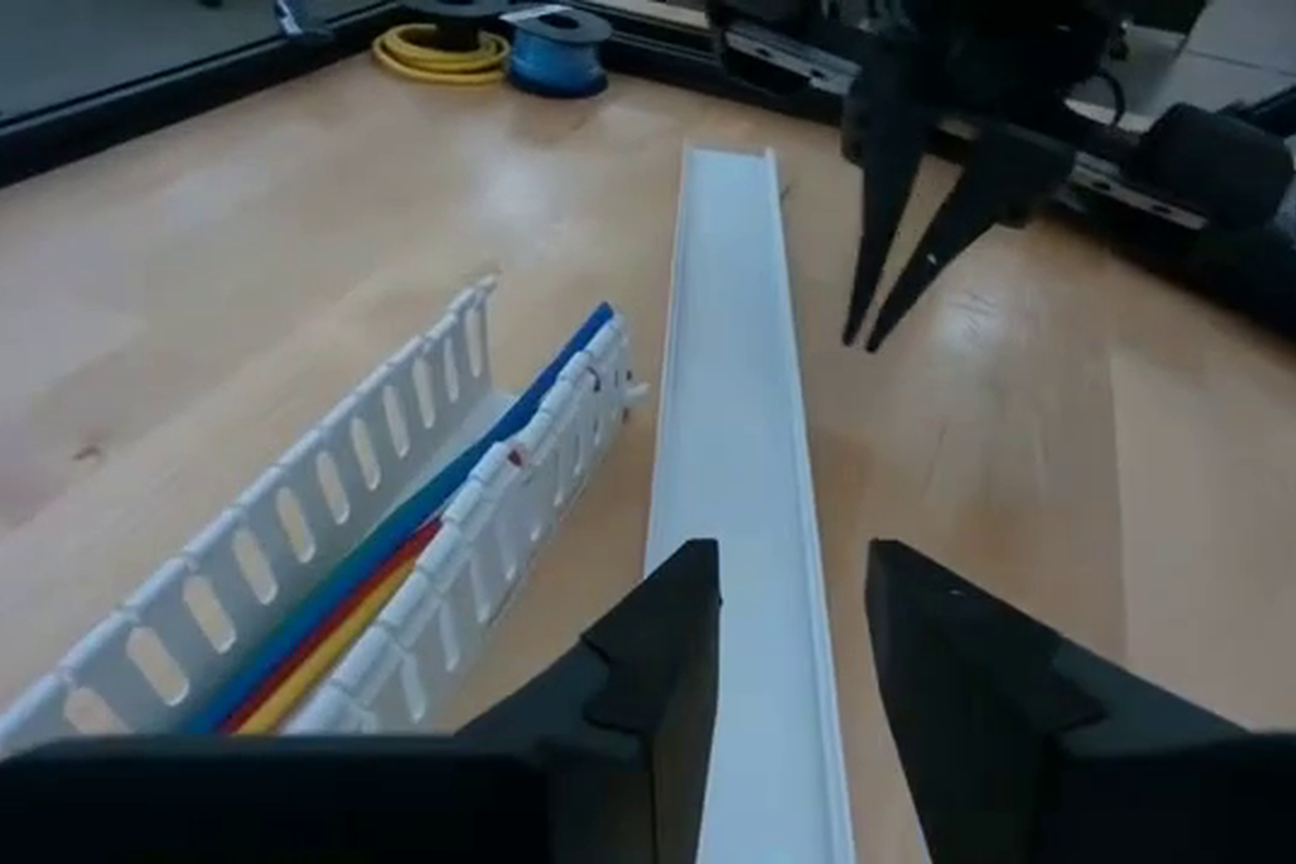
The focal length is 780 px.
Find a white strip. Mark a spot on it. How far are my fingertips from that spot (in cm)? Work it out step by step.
Where the fingertips would meet: at (801, 578), depth ≈ 11.0 cm
White strip: at (732, 454), depth ≈ 26.7 cm
Forward = object depth - fingertip depth = 26.7 - 11.0 = 15.7 cm
Right of the fingertips ≈ -0.9 cm
Down from the fingertips ≈ -1.5 cm
Distance = sqrt(forward^2 + right^2 + down^2) = sqrt(15.7^2 + (-0.9)^2 + (-1.5)^2) = 15.8 cm
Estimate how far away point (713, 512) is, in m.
0.246
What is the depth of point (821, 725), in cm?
19.7
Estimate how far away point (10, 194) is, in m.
0.328
